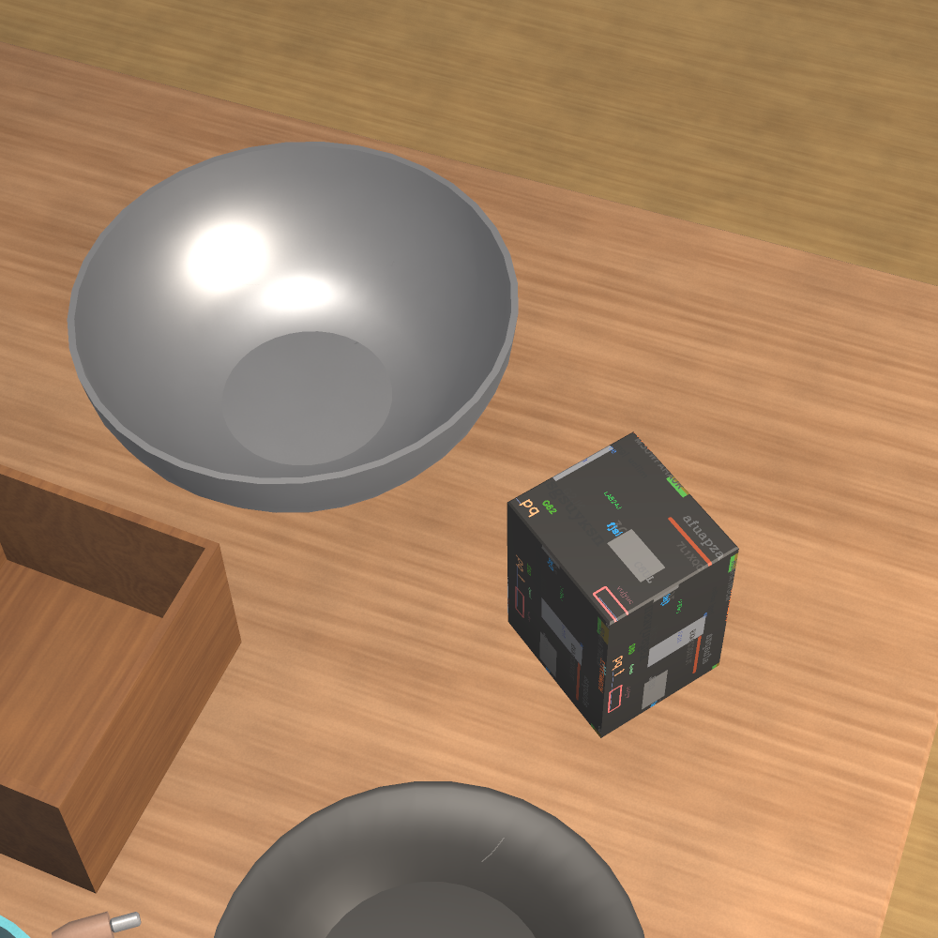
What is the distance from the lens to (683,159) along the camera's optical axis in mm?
1854

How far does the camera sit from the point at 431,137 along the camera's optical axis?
1880 mm

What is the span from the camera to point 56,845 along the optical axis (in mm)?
697

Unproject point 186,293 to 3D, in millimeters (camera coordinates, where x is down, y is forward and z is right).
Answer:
(-80, 869, -129)

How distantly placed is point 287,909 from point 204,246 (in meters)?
0.318

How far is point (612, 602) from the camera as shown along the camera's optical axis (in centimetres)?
69.1

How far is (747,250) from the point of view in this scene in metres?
0.909

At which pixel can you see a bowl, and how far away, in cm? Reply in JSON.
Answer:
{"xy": [295, 325], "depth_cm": 88.1}

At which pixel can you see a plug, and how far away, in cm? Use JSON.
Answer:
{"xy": [98, 926], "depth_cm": 70.3}

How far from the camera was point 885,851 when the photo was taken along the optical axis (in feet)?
2.383

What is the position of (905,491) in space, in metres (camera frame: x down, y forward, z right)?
(0.010, 0.825, 0.190)

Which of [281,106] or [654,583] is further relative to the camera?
[281,106]

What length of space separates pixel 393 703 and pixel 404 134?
46.98 inches

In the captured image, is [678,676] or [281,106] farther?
[281,106]

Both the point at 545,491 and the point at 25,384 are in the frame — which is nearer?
the point at 545,491

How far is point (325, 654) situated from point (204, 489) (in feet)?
0.279

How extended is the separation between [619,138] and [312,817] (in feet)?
4.128

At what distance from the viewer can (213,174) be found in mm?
858

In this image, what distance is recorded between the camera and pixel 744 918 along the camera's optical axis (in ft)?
2.335
